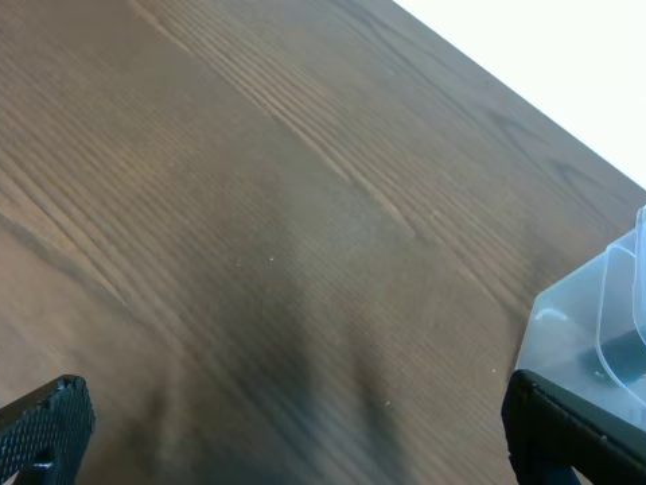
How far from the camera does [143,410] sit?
18.4 cm

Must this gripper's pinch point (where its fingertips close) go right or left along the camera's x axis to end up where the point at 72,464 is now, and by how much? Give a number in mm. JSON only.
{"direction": "left", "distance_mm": 42}

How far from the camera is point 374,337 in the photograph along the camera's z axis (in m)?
0.259

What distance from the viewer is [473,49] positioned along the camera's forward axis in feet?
1.842

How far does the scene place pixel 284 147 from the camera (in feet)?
1.051

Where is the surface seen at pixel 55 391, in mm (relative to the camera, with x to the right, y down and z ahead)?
(-51, 29, 79)

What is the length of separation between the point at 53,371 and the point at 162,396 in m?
0.047

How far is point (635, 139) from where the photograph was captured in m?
0.532

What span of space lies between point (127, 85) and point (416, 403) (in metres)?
0.273

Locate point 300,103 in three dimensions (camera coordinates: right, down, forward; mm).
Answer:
(-19, -115, 361)

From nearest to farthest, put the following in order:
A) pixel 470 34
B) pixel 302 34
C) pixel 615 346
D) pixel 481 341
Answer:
pixel 615 346 → pixel 481 341 → pixel 302 34 → pixel 470 34

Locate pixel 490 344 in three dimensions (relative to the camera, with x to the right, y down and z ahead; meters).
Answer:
(0.110, 0.067, 0.298)

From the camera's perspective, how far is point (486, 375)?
0.281m

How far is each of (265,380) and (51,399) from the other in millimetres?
146

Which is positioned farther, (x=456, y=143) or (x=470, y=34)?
(x=470, y=34)

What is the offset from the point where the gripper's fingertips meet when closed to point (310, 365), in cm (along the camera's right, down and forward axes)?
(0.2, 3.1, 13.6)

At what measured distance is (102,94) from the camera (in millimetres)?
273

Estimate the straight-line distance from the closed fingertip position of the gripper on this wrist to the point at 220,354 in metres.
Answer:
0.127

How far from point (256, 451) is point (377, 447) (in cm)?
6.4

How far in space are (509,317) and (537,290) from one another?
0.050 metres

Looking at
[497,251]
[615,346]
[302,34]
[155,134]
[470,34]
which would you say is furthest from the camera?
[470,34]

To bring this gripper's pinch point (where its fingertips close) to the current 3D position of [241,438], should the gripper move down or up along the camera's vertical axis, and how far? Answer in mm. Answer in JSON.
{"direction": "down", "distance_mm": 55}

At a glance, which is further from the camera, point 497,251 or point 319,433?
point 497,251

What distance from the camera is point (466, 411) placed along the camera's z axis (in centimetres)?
25.9

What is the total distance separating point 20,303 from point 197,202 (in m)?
0.108

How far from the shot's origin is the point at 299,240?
276mm

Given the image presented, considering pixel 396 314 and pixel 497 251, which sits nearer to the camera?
pixel 396 314
